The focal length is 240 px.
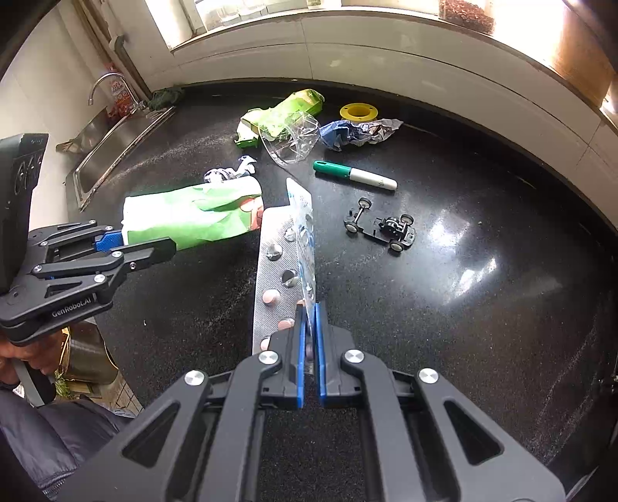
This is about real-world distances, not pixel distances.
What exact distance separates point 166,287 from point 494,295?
0.358 meters

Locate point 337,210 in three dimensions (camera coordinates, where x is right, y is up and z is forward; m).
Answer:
(0.029, 0.045, 0.248)

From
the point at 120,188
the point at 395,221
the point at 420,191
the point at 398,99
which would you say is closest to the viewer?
the point at 395,221

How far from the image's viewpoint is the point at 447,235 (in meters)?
0.215

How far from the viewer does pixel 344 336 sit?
92 mm

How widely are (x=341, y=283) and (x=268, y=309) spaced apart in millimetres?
85

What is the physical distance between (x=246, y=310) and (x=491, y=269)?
25.0 centimetres

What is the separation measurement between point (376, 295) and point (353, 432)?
0.405 feet

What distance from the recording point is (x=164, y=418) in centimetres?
4.4

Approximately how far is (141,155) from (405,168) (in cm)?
55.1

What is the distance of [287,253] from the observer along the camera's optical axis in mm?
162

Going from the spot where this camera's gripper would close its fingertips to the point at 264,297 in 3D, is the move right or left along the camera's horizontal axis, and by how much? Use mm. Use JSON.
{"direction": "left", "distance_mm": 31}

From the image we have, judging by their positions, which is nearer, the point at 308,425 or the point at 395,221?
the point at 308,425

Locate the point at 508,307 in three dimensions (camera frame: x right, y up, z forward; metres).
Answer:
(0.196, -0.054, 0.169)

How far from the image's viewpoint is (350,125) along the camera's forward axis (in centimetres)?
26.2

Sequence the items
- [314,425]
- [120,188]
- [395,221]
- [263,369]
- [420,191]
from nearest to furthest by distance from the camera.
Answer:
[263,369] → [314,425] → [395,221] → [420,191] → [120,188]

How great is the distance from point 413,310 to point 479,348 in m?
0.077

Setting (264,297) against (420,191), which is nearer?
(264,297)

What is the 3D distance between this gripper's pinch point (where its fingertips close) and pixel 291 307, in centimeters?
2.2

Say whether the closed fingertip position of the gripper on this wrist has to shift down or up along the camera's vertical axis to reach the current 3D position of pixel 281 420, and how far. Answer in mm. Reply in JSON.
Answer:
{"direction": "down", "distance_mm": 107}

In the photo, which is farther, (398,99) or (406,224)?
(398,99)

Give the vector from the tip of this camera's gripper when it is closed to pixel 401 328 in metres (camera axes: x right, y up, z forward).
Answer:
(0.076, -0.028, 0.057)

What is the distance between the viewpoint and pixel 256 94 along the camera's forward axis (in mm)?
412

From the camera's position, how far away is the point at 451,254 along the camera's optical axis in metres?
0.206

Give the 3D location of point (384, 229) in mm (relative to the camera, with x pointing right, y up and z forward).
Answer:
(71, 22, 219)

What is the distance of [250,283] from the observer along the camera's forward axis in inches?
8.94

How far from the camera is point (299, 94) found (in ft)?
1.000
